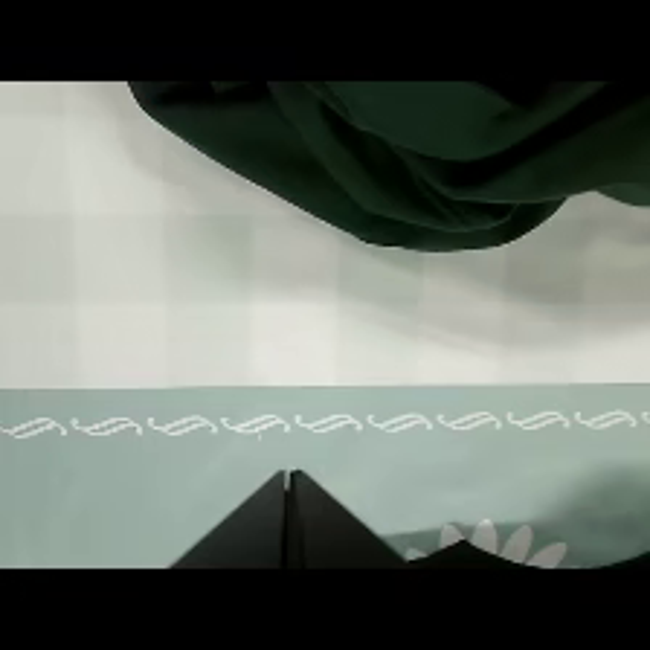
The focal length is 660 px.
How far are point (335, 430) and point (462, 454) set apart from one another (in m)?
0.07

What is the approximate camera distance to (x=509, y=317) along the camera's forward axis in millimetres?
326

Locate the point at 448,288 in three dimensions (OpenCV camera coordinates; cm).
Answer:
(8.0, -3.5, 32.2)

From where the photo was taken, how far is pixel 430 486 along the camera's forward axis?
347mm

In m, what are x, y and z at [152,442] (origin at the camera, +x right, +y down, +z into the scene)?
(-0.065, 0.040, 0.330)

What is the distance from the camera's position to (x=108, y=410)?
0.33m

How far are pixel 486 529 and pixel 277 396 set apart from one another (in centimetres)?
13.3

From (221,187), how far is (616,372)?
215 mm

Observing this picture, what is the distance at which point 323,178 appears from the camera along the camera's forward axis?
0.28 m

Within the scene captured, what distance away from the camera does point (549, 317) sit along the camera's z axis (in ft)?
1.07

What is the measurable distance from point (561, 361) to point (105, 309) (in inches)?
8.84

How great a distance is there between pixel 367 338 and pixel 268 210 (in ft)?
0.26

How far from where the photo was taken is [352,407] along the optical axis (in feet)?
1.10

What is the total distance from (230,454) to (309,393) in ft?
0.16

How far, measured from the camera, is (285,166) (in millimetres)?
276

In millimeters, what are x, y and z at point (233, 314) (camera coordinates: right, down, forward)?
(-23, -22, 320)

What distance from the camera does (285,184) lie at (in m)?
0.28

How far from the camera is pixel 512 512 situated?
350 mm
